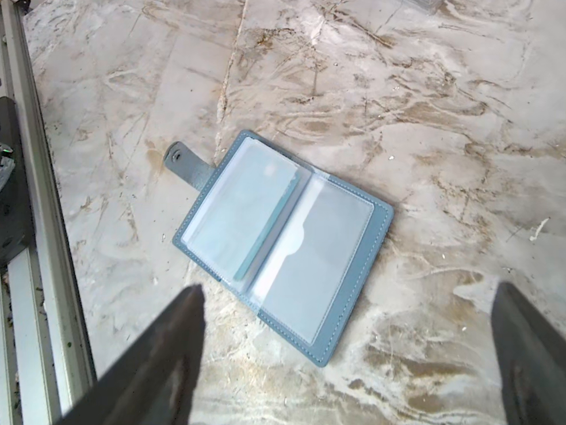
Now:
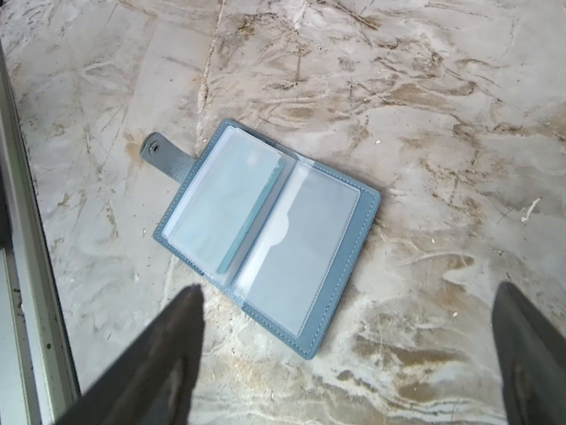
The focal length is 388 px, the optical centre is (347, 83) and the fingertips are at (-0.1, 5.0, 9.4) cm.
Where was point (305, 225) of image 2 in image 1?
[319, 236]
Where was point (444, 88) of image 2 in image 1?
[456, 107]
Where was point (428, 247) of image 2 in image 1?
[438, 262]
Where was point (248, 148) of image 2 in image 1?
[266, 159]
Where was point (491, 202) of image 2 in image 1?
[500, 221]
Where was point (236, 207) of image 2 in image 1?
[253, 216]
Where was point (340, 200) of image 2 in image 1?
[354, 213]
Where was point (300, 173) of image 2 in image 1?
[315, 185]
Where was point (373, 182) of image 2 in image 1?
[386, 196]
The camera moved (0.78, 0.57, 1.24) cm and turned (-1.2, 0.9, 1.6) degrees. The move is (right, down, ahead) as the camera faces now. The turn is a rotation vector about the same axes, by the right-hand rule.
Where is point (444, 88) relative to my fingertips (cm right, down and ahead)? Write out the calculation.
In image 1: (456, 107)
Lens distortion: small
Corrected for the turn = (456, 107) rotated by (1.2, -0.9, -1.6) degrees = (450, 96)
Parallax in y = 96 - 88 = 8 px, too small to triangulate
Depth by eye ≈ 30.0 cm
Right of the camera = (x - centre x) * depth / focal length = (444 - 347) * 30.0 / 388 = 7.5 cm
Down from the camera = (y - centre y) * depth / focal length = (88 - 83) * 30.0 / 388 = 0.4 cm
From the fingertips = (right, down, depth) - fingertips = (7.5, 0.4, 30.0) - (-0.1, 5.0, 9.4) = (7.6, -4.6, 20.6) cm
Is that point where the fingertips would close? no
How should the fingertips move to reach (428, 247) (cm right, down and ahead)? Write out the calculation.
In image 1: (438, 262)
Lens distortion: small
Corrected for the turn = (438, 262) rotated by (1.2, -0.9, -1.6) degrees = (436, 249)
Parallax in x = 436 - 428 = 8 px, too small to triangulate
Depth by eye ≈ 25.3 cm
Right of the camera ≈ 5.3 cm
Down from the camera ≈ 10.1 cm
From the fingertips = (right, down, depth) - fingertips = (5.3, 10.1, 25.3) - (-0.1, 5.0, 9.4) = (5.4, 5.1, 15.9) cm
Is that point where the fingertips would close? no
